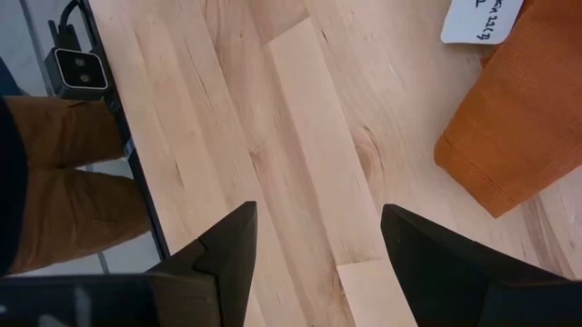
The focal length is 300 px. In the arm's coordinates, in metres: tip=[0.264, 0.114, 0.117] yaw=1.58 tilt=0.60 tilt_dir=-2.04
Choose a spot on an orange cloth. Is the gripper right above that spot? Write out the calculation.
Orange cloth: at (507, 149)
Going straight down, the gripper lands at: (389, 178)
Offset right in the picture ≈ 0.065 m
Offset up in the picture ≈ 0.022 m
Picture right, in the arm's axes = (cos(yaw), sin(yaw)) = (cos(1.58), sin(1.58)) = (-0.009, 1.000)
Picture up, in the arm's axes = (-sin(yaw), cos(yaw)) = (-1.000, -0.009)
Move = offset right × picture right + offset up × picture up = 0.065 × (-0.009, 1.000) + 0.022 × (-1.000, -0.009) = (-0.023, 0.065) m
New position = tip + move = (0.264, 0.114) + (-0.023, 0.065) = (0.241, 0.179) m
Length of the move = √((-0.023)² + 0.065²) = 0.069 m
Lined up (within 0.02 m)? 0.069 ≥ 0.02, so no
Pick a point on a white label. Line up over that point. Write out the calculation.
White label: at (479, 21)
Going straight down, the gripper lands at: (389, 178)
Offset right in the picture ≈ 0.050 m
Offset up in the picture ≈ 0.094 m
Picture right, in the arm's axes = (cos(yaw), sin(yaw)) = (cos(1.58), sin(1.58)) = (-0.009, 1.000)
Picture up, in the arm's axes = (-sin(yaw), cos(yaw)) = (-1.000, -0.009)
Move = offset right × picture right + offset up × picture up = 0.050 × (-0.009, 1.000) + 0.094 × (-1.000, -0.009) = (-0.094, 0.049) m
New position = tip + move = (0.264, 0.114) + (-0.094, 0.049) = (0.170, 0.163) m
Length of the move = √((-0.094)² + 0.049²) = 0.106 m
Lined up to begin with (within 0.02 m)? 0.106 ≥ 0.02, so no
